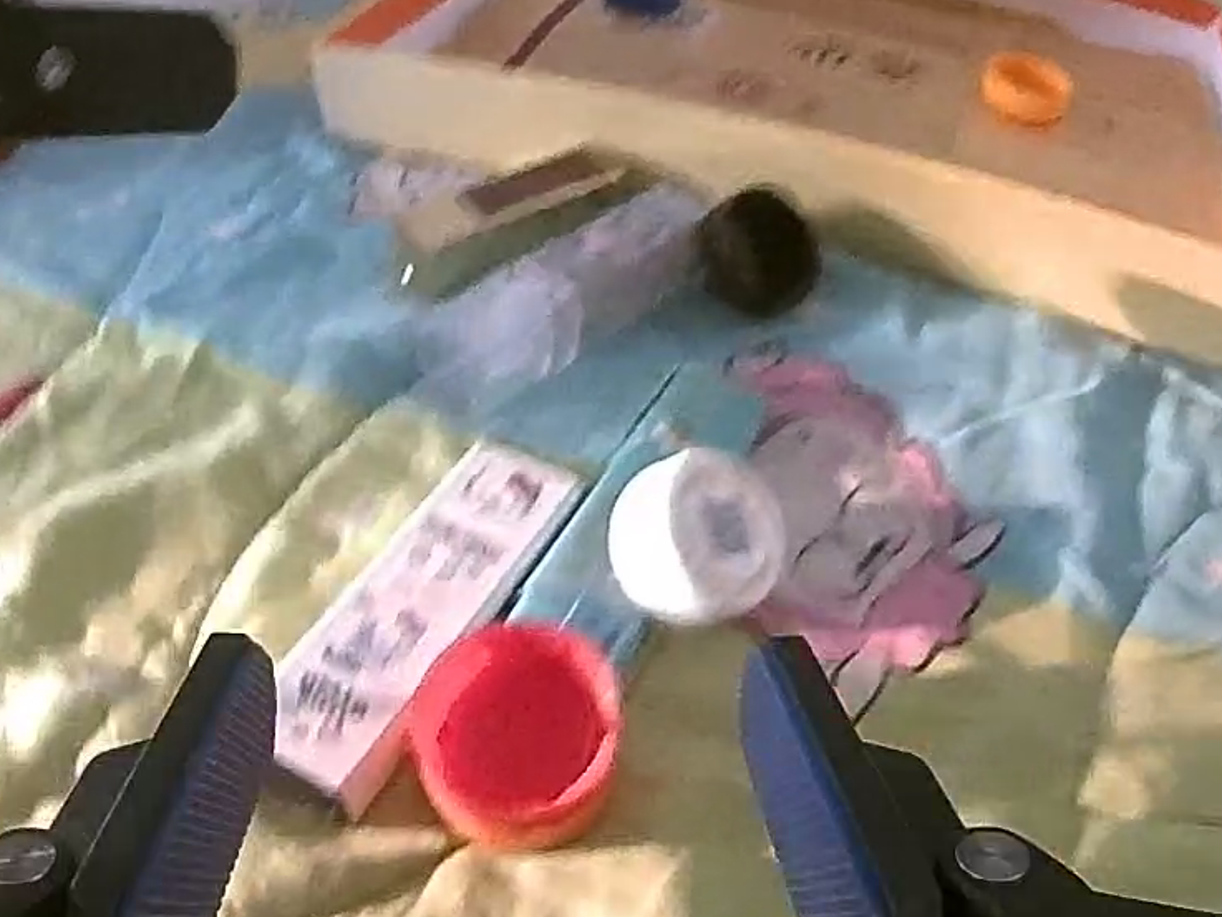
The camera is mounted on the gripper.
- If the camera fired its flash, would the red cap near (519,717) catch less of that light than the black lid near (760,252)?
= no
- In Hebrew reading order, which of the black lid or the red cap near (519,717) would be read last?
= the red cap
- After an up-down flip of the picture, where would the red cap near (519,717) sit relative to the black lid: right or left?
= left
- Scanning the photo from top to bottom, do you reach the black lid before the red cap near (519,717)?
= yes
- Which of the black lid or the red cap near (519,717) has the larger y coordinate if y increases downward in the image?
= the red cap
